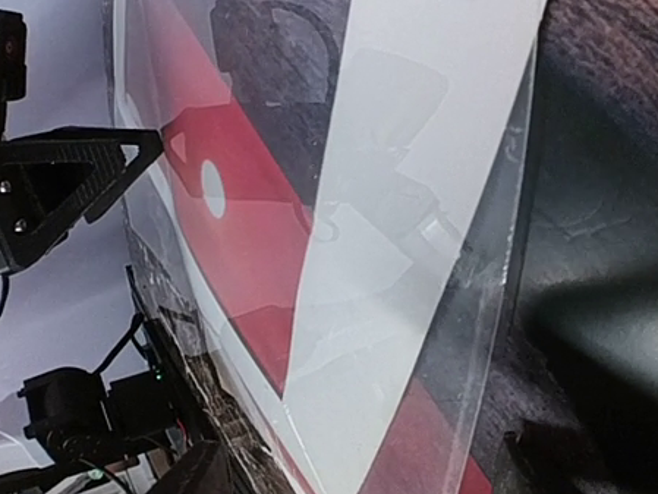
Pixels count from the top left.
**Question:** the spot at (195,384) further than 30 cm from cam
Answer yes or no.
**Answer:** yes

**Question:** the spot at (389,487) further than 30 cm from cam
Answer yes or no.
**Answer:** no

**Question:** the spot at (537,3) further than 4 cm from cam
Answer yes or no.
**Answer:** yes

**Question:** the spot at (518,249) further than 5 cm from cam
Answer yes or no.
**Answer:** yes

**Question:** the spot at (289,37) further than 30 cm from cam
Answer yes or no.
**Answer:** no

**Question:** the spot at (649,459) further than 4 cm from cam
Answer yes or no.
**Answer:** yes

